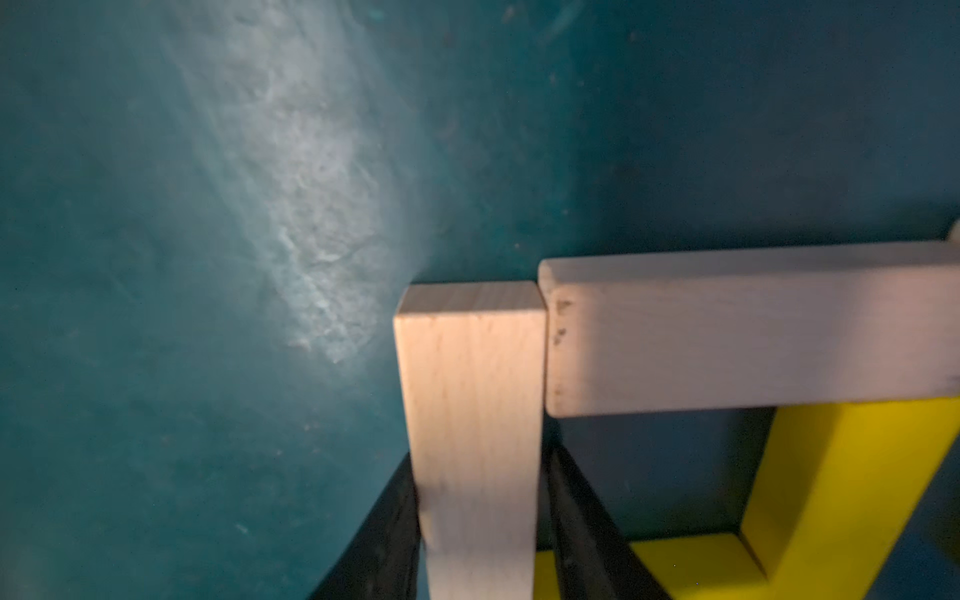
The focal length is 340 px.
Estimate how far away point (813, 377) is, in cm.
6.9
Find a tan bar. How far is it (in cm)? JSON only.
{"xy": [472, 374], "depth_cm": 6.8}
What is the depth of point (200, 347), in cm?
8.2
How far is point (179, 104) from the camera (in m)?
0.064
